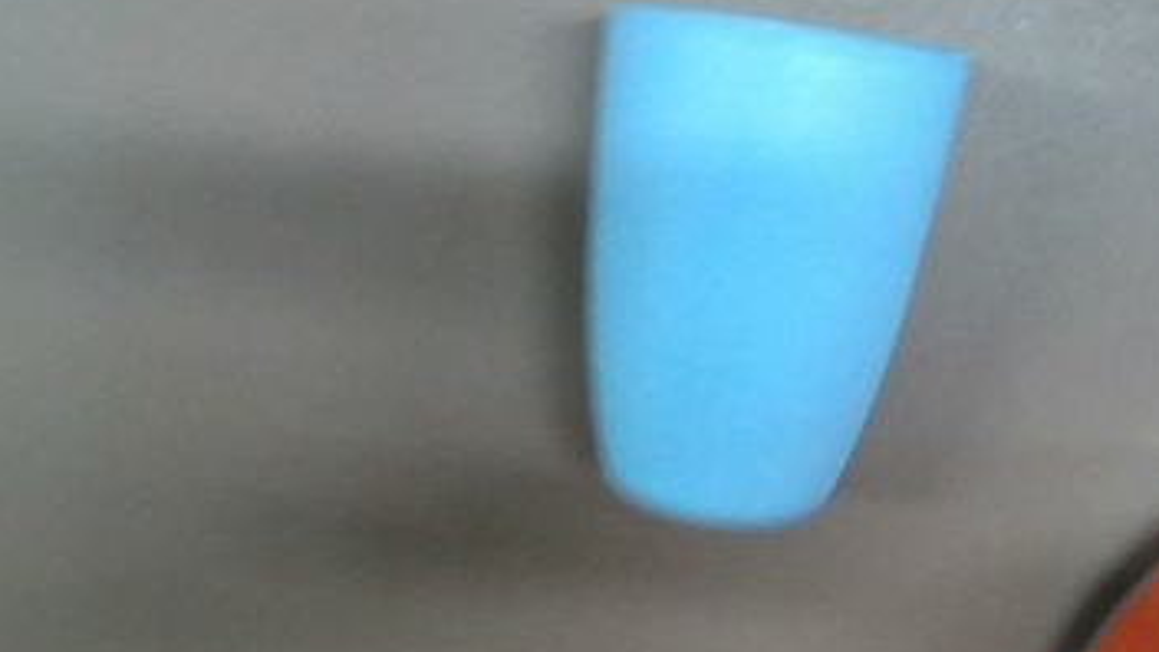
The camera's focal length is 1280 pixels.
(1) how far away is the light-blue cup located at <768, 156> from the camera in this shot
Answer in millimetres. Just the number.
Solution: 243
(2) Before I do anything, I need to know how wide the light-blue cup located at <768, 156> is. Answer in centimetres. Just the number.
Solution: 6.7
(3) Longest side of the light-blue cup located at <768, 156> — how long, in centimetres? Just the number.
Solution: 10.6
